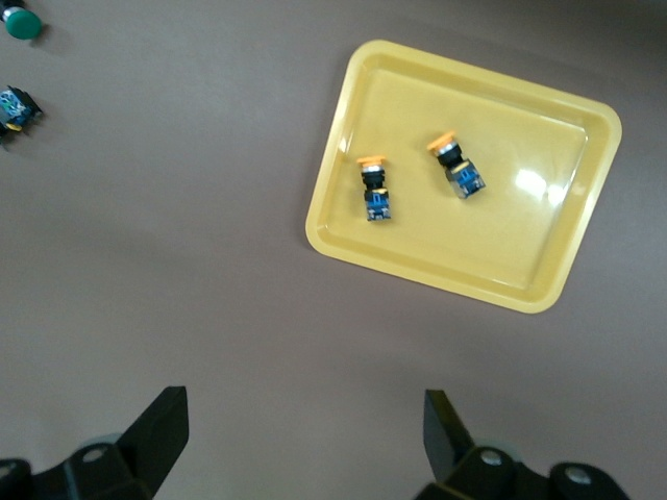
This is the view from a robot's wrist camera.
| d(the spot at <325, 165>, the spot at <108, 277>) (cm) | 34.5 |
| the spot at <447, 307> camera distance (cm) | 54.1 |
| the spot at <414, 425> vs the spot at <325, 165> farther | spot at <414, 425> |
